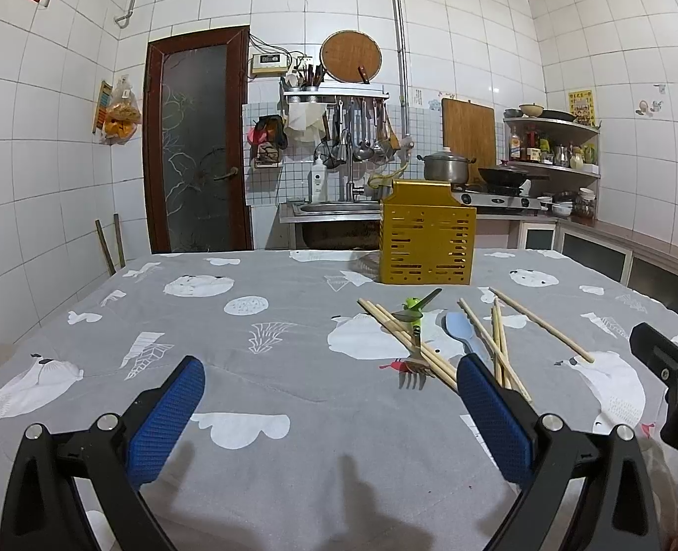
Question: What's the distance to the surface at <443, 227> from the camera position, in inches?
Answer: 17.6

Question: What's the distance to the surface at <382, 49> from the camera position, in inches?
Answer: 58.6

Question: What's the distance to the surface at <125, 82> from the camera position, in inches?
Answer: 48.4

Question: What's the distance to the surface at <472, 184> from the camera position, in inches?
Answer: 67.1

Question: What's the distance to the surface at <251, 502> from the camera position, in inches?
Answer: 5.5

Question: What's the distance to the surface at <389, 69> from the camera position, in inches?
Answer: 60.5

